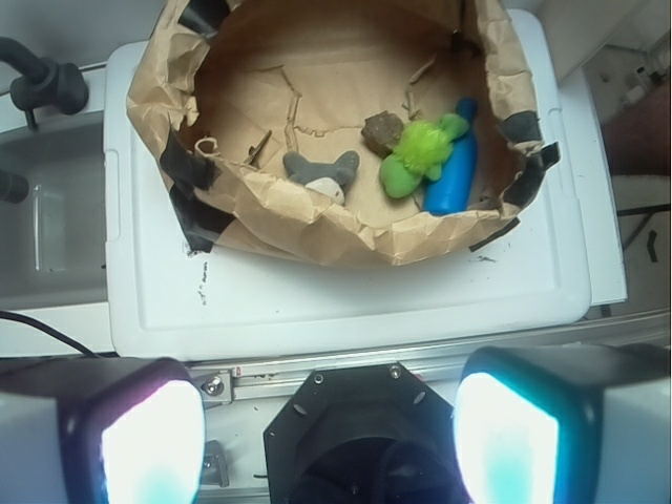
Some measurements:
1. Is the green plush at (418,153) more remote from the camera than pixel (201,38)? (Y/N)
Y
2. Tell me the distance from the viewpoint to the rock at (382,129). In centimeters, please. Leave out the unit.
27.8
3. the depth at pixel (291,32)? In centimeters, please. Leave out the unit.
29.5
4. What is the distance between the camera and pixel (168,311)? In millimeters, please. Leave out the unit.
288
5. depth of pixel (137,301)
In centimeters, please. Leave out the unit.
28.8
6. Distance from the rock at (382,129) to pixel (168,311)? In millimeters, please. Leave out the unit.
232
